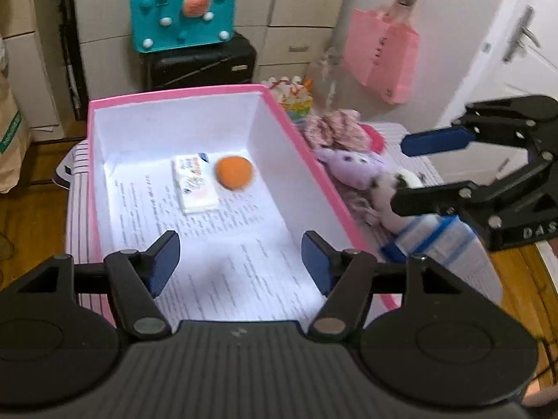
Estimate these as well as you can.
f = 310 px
the orange egg-shaped sponge seen at (x=232, y=170) width (m) = 0.05
shallower of the teal felt bag seen at (x=177, y=10) and the pink bag seen at (x=381, y=49) = teal felt bag
farther object (the black suitcase seen at (x=228, y=62) | the orange egg-shaped sponge seen at (x=232, y=170)) = black suitcase
